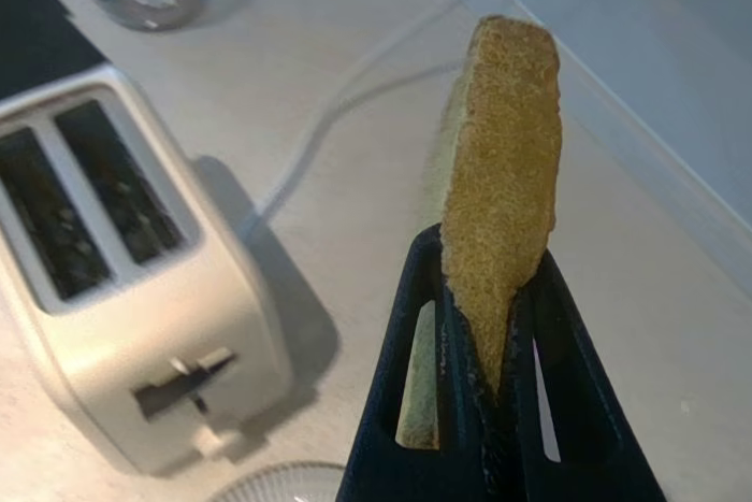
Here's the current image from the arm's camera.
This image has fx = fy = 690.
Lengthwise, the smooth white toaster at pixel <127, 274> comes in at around 0.26 m.
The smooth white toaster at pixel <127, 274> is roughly 0.12 m across.
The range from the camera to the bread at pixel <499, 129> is 0.12 m.
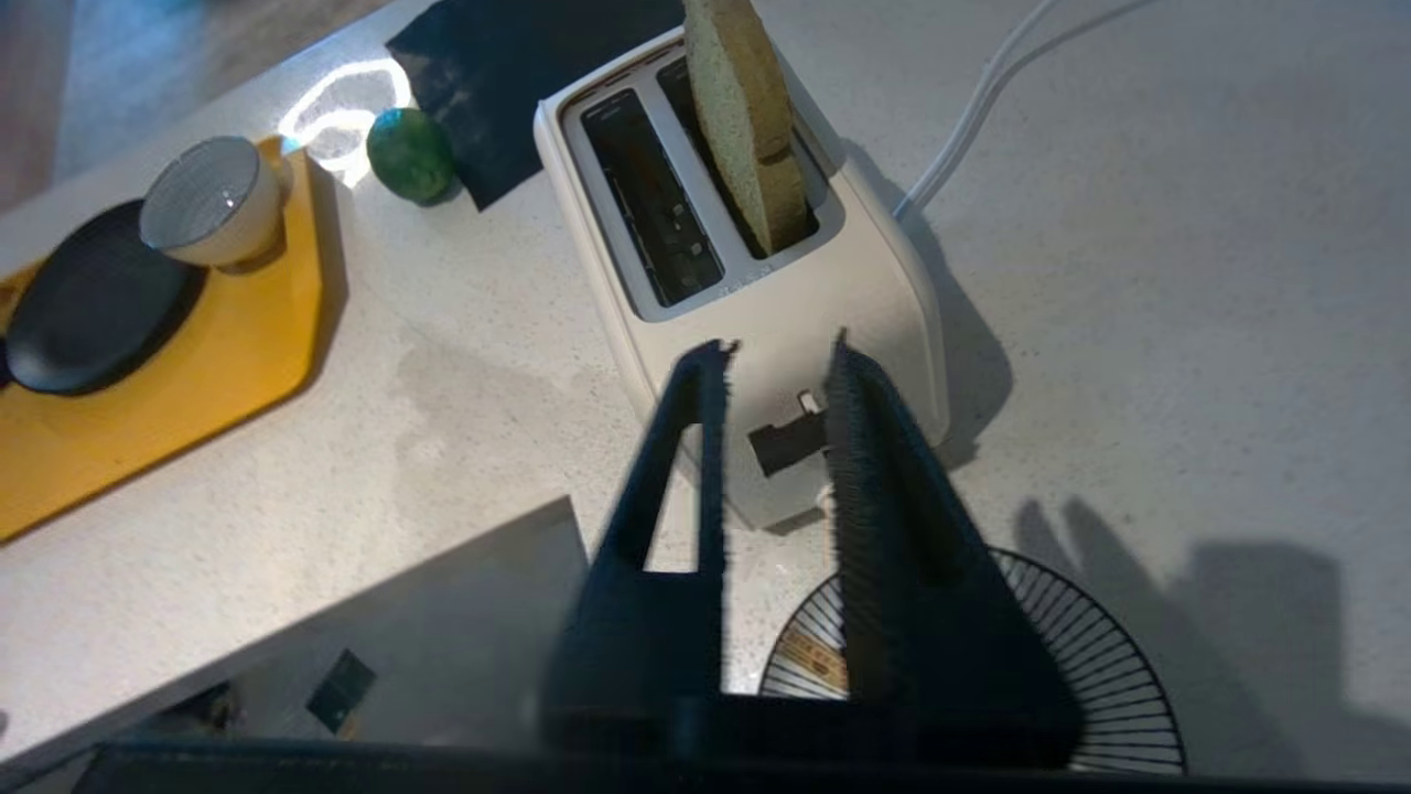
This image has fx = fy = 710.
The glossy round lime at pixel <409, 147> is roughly 0.06 m across.
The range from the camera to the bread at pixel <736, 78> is 0.25 m.
